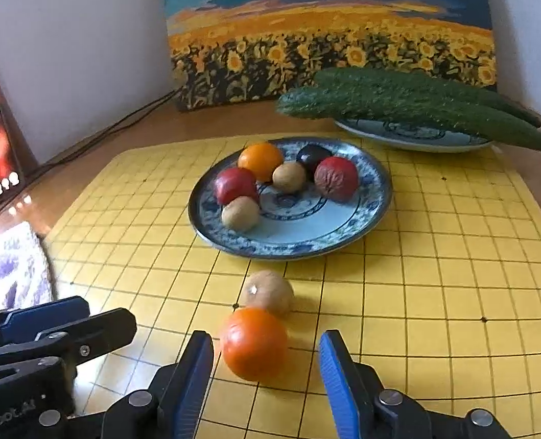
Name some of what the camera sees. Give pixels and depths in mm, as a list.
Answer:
- round brown fruit [268,293]: 149 mm
- yellow grid board [472,283]: 158 mm
- dark plum [313,155]: 238 mm
- loose orange [255,344]: 123 mm
- sunflower painting [329,12]: 370 mm

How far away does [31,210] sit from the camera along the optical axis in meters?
0.34

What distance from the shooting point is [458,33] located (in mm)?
337

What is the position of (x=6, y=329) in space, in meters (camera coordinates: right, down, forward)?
(-0.137, 0.051, 0.112)

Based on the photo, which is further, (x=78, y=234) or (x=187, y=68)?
(x=187, y=68)

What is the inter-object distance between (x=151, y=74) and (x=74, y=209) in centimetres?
32.3

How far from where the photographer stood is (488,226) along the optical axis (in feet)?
0.62

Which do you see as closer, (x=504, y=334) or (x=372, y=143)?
(x=504, y=334)

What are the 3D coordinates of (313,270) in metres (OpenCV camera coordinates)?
(0.026, 0.031, 0.186)

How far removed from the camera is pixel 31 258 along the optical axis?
231 mm

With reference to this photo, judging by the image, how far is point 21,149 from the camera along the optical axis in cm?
43.3

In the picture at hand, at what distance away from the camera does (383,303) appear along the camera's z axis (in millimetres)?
160

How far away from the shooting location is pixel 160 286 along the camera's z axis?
0.20m

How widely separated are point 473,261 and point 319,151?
0.14 m

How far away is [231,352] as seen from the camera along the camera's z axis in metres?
0.12

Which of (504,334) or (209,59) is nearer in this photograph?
(504,334)

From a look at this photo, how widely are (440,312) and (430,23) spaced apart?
41.0 centimetres

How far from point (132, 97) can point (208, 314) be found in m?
0.49
